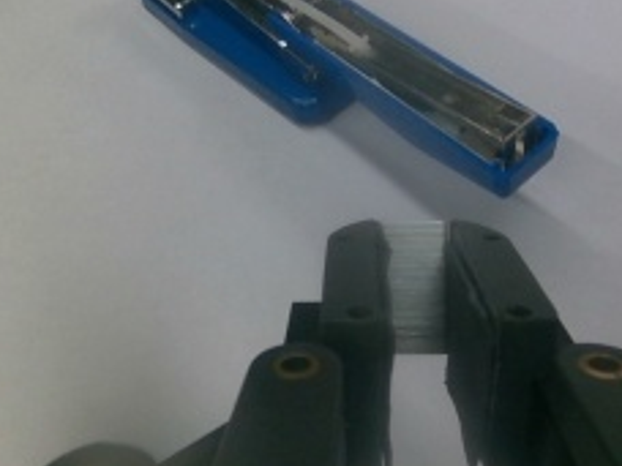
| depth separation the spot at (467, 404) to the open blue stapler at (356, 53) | 0.116 m |
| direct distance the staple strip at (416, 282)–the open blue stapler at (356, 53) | 0.117 m |
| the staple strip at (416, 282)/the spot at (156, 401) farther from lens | the spot at (156, 401) |
